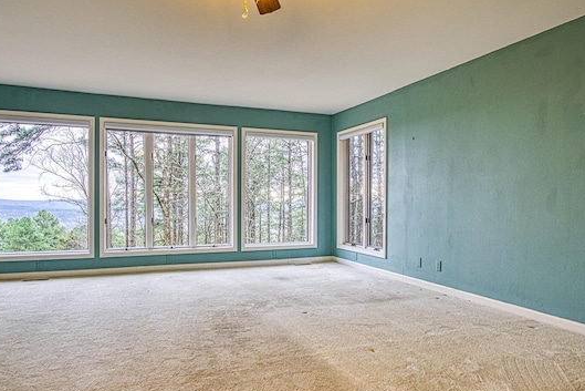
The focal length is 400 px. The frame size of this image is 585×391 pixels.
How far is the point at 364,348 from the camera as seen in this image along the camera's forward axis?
9.40ft

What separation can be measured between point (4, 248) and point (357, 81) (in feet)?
16.9

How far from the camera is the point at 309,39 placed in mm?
3751

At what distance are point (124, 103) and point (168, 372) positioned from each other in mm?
4481

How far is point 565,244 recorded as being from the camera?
134 inches

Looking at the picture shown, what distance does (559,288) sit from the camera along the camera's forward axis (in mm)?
3440

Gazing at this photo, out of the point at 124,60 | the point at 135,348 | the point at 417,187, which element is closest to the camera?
the point at 135,348

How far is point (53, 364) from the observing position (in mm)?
2531

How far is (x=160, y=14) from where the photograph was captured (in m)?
3.25

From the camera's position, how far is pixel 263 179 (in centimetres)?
671

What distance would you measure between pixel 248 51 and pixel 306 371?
9.95 ft

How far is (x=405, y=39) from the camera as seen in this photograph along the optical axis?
3.76 metres

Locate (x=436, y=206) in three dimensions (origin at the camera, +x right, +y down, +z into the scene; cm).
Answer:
(171, 13, 483)

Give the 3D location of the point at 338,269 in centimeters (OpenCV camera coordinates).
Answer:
(71, 113, 613)

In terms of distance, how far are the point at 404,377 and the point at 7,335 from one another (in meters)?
2.95

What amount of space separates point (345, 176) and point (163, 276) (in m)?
3.34

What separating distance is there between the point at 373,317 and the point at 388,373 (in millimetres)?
1195

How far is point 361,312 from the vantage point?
3773 millimetres

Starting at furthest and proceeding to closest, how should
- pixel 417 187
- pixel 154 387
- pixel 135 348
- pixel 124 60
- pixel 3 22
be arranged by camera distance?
pixel 417 187, pixel 124 60, pixel 3 22, pixel 135 348, pixel 154 387

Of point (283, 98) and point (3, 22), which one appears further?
point (283, 98)

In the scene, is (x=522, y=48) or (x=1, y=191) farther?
(x=1, y=191)

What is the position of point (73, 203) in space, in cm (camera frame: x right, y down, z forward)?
(-307, 11, 561)

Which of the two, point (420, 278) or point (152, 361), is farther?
point (420, 278)
